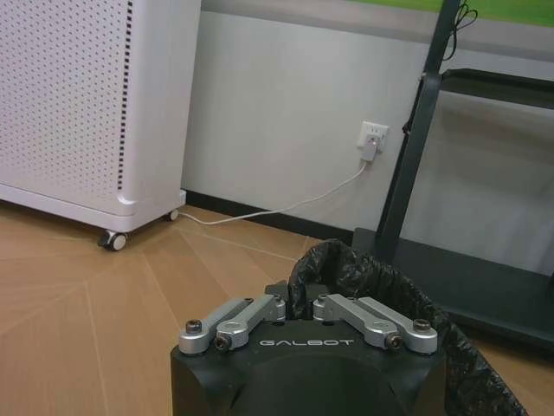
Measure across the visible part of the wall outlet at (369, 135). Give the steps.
Real size ≈ 8.0 cm
Endpoints: (360, 133), (384, 139)
Size in pixels = sqrt((384 - 360)^2 + (139 - 133)^2) = 25 px
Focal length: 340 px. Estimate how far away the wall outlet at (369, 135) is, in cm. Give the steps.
Distance from the camera = focal length * real size / size in pixels = 340 * 8.0 / 25 = 108.8 cm
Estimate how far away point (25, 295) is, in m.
0.657
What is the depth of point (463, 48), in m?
1.002
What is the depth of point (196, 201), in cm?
131.6
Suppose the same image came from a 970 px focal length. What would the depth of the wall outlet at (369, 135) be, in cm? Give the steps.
Distance from the camera = focal length * real size / size in pixels = 970 * 8.0 / 25 = 310.4 cm
